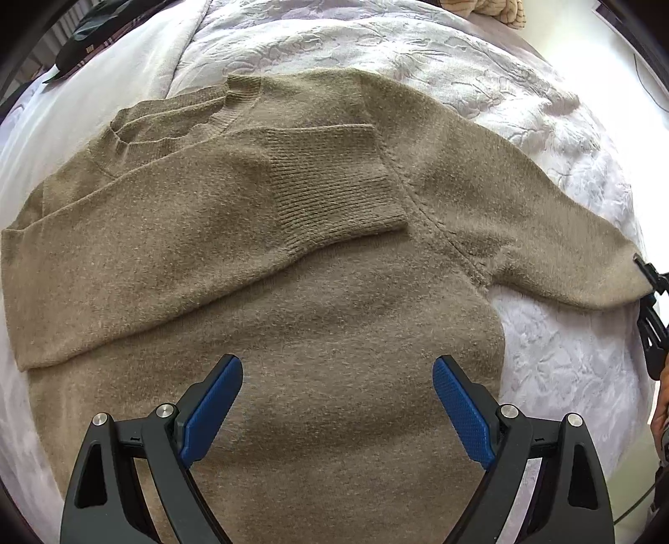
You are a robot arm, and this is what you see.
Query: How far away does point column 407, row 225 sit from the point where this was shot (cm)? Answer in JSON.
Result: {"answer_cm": 16.5}
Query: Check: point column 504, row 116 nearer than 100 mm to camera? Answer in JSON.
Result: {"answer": false}
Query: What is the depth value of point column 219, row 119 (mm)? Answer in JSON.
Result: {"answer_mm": 162}
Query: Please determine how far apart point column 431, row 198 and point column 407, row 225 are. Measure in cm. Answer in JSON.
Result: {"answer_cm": 3.2}
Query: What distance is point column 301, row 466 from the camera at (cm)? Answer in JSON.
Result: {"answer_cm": 13.4}
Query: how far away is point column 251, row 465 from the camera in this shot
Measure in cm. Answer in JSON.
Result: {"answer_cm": 12.9}
